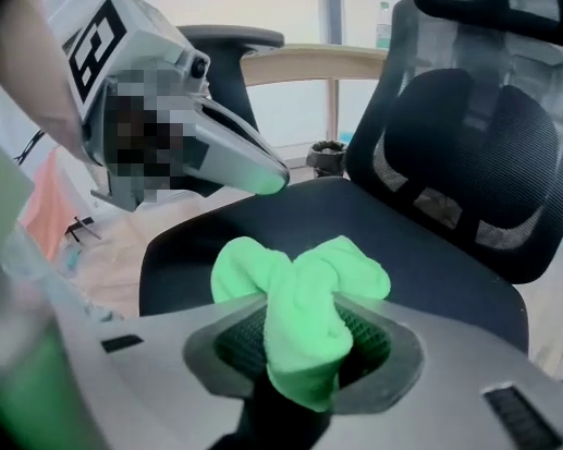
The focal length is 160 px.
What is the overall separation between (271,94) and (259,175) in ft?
4.38

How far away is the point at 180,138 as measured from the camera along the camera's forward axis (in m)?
0.08

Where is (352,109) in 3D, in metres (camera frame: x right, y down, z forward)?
(0.609, -1.032, 1.177)

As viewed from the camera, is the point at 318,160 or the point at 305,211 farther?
the point at 318,160

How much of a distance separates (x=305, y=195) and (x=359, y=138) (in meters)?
0.19

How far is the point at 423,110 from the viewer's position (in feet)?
0.63

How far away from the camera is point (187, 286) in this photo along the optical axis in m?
0.19

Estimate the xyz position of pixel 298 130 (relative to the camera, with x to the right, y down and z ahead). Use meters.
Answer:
(0.138, -0.834, 1.307)

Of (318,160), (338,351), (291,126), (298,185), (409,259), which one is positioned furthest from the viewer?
(291,126)

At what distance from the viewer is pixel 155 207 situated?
51.38 inches

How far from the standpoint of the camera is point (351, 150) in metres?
0.34

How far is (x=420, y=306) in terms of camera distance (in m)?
0.13

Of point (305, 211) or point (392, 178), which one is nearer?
point (305, 211)

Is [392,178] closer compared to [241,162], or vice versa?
[241,162]

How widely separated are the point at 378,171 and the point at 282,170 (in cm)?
33.5

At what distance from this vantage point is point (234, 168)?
3.86 inches

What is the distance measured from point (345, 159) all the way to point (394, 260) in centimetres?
28.6

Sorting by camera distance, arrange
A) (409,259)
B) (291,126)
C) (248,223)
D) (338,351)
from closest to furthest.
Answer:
(338,351) < (409,259) < (248,223) < (291,126)

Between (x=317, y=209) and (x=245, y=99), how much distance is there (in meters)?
0.22

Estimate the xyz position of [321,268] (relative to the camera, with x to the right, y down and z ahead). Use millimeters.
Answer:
(26, 29, 103)

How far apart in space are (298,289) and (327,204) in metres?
0.21

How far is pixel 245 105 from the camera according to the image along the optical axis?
22.7cm

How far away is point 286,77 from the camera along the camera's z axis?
0.37 meters
